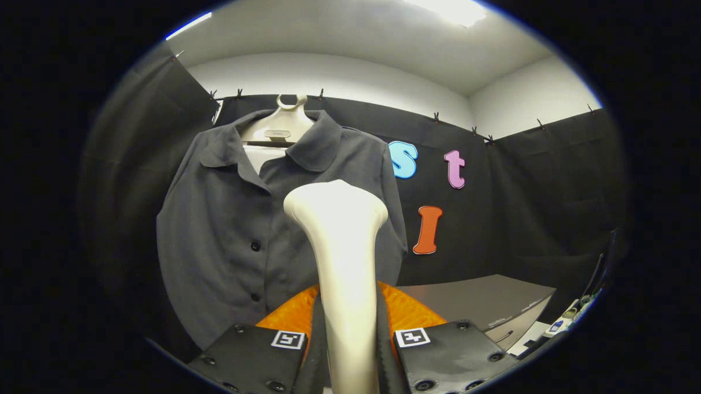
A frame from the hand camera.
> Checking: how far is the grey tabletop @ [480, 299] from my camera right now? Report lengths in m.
I'd estimate 0.368 m.
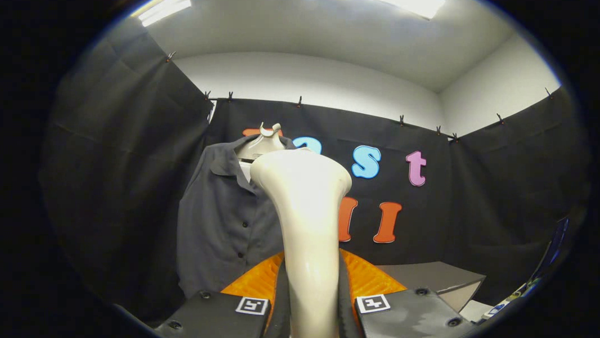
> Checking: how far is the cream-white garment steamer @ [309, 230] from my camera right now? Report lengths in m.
I'd estimate 0.110 m.
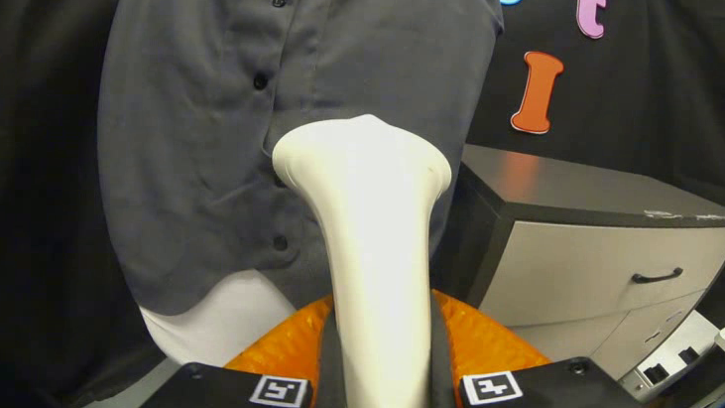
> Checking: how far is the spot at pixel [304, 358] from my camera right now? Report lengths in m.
I'd estimate 0.093 m.
